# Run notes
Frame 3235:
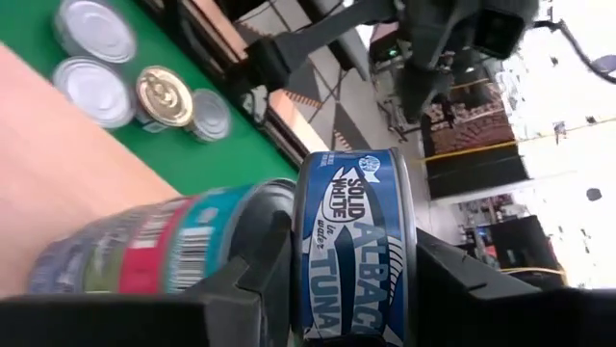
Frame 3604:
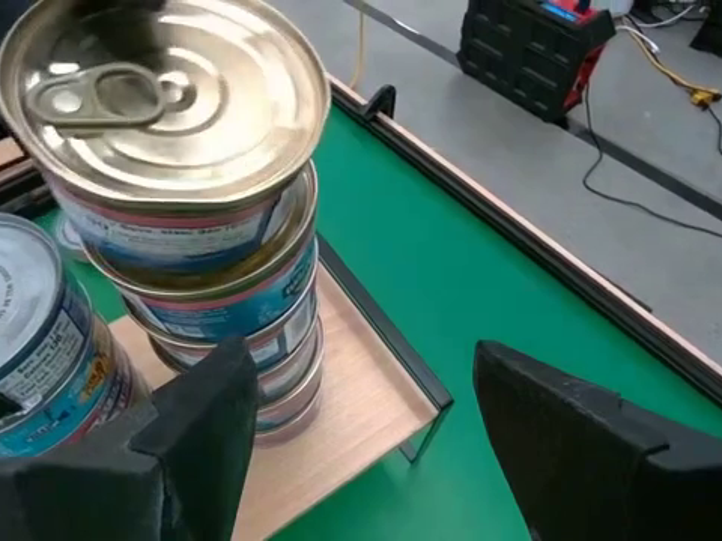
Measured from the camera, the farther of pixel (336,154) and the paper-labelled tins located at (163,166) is pixel (336,154).
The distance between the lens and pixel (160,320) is 0.17 metres.
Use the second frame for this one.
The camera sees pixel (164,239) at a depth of 0.13 metres.
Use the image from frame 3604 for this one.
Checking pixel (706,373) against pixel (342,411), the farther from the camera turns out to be pixel (706,373).
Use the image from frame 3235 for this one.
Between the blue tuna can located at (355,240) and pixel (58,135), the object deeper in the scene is pixel (58,135).
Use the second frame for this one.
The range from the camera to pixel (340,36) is 2.48 metres.
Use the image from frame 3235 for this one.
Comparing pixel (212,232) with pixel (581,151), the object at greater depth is pixel (581,151).
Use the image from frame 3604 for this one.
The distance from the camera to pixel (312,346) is 0.25 metres.
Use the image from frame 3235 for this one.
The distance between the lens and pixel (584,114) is 4.31 metres.
